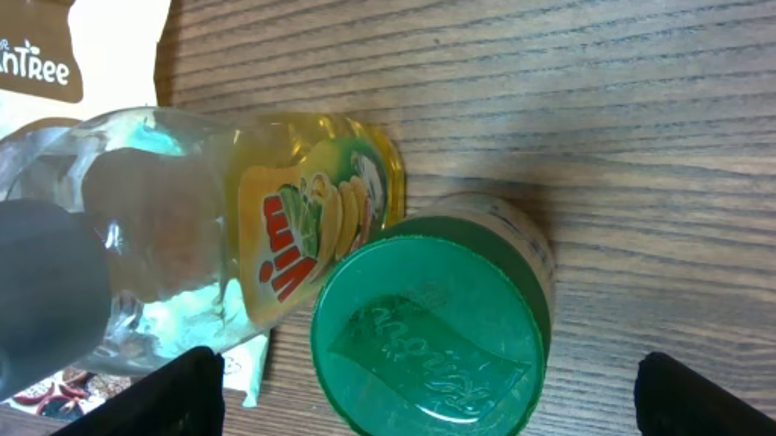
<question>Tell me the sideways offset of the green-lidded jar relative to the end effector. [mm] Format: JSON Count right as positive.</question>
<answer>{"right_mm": -3}</answer>
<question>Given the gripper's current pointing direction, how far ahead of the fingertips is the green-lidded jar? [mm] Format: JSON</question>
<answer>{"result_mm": 33}</answer>
